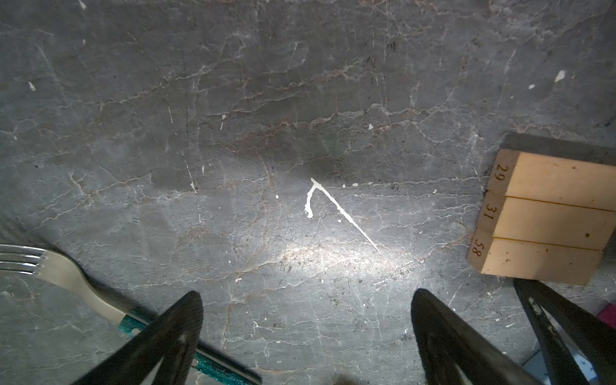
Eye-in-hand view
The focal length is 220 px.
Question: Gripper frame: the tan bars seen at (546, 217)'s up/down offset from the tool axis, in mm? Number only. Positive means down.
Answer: -11

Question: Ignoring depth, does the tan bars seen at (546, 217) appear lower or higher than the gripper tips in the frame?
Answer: higher

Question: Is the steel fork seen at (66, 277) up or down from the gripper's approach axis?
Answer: down

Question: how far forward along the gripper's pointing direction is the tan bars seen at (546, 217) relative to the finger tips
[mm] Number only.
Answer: 45

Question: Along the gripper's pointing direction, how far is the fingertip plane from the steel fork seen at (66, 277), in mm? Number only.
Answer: 46

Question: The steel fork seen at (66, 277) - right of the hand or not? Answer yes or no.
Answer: no

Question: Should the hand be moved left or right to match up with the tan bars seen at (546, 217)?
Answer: right

